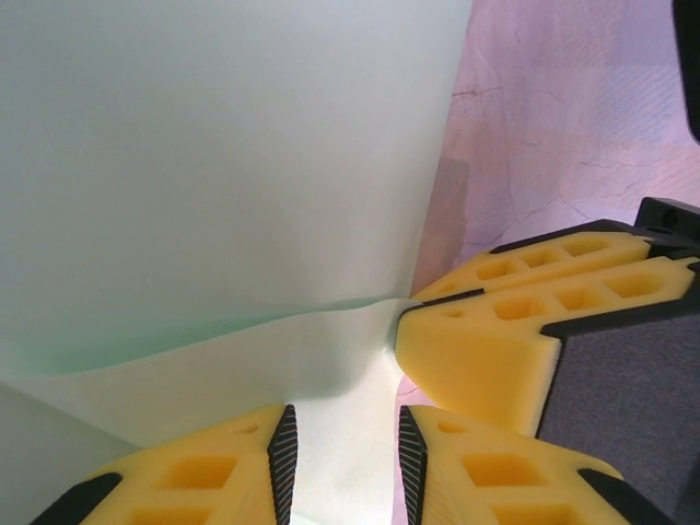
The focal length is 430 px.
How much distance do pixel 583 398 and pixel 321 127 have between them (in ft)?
0.241

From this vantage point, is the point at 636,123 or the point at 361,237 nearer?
the point at 361,237

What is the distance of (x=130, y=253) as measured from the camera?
0.216 ft

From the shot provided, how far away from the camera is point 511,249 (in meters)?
0.125

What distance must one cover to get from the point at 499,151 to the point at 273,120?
8.2cm

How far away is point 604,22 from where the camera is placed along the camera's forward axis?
0.152m

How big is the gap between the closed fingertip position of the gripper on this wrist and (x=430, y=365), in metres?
0.025

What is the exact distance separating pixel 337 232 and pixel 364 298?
22mm

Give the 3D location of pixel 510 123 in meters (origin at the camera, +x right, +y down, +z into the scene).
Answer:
(0.051, -0.043, 0.130)

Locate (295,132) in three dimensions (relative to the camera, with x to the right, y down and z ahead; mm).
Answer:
(-9, -24, 79)

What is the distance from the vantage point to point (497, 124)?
0.125 metres

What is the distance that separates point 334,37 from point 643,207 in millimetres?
119

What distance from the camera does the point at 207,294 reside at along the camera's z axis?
77 millimetres

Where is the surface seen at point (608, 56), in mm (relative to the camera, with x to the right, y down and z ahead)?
(102, -80, 164)

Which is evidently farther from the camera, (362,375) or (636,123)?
(636,123)

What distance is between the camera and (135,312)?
6.9cm

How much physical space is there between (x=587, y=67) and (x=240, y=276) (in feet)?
0.495

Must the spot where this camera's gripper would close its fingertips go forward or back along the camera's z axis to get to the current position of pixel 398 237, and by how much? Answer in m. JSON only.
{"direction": "forward", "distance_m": 0.017}

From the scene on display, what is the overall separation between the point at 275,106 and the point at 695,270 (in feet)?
0.296

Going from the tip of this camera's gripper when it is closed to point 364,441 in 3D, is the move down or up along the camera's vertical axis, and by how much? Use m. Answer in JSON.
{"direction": "down", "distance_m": 0.018}

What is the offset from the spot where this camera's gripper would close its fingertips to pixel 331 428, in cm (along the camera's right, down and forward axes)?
(-0.4, 0.8, 2.0)

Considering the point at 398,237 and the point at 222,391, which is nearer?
the point at 222,391

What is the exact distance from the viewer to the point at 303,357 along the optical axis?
97 millimetres

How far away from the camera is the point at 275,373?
0.093m

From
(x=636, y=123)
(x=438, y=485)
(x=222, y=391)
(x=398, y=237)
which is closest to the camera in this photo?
(x=438, y=485)

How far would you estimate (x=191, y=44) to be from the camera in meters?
0.062

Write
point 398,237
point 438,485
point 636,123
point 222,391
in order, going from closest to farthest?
point 438,485 < point 222,391 < point 398,237 < point 636,123
